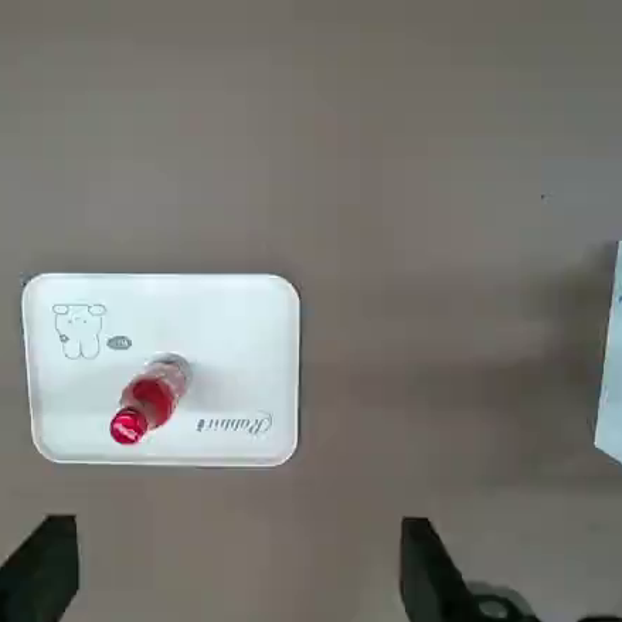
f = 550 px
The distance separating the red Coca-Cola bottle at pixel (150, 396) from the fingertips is 13.9 inches.
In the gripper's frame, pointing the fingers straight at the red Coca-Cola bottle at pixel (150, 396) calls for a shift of 4.2 inches left and 1.4 inches down.
